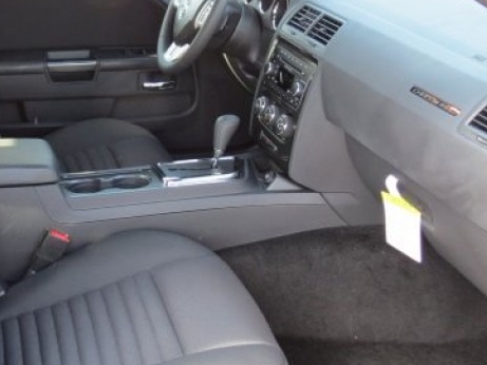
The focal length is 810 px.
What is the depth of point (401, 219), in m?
1.648
